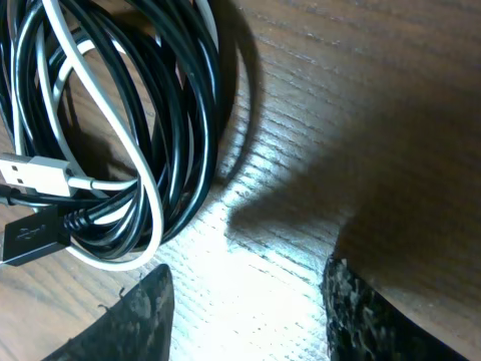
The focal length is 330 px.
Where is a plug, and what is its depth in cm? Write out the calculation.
Position in the image: (35, 236)
Opposite edges: (10, 224), (25, 263)
Apparent span = sqrt((25 - 10)**2 + (263 - 224)**2) = 42 px
Physical span ~ 1.5 cm
Distance = focal length * physical span / apparent span = 330 * 1.5 / 42 = 11.8 cm
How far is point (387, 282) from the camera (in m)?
0.093
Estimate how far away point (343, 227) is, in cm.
9.4
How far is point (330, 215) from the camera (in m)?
0.095
